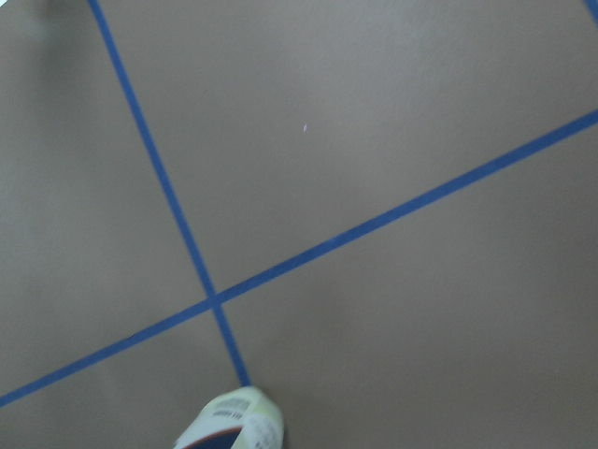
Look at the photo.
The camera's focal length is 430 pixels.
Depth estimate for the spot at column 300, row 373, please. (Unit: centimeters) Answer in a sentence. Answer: Seen from the camera, the spot at column 300, row 373 lies at a depth of 38.0 centimeters.
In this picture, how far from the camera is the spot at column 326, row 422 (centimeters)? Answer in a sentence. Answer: The spot at column 326, row 422 sits 37.2 centimeters from the camera.
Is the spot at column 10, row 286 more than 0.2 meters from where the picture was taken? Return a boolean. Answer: true
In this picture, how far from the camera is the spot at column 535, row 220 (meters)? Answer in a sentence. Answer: The camera is separated from the spot at column 535, row 220 by 0.346 meters.
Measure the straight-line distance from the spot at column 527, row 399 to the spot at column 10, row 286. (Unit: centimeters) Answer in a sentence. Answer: The spot at column 527, row 399 and the spot at column 10, row 286 are 50.5 centimeters apart.
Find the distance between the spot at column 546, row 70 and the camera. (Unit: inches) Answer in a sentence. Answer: From the viewpoint of this photo, the spot at column 546, row 70 is 13.8 inches away.
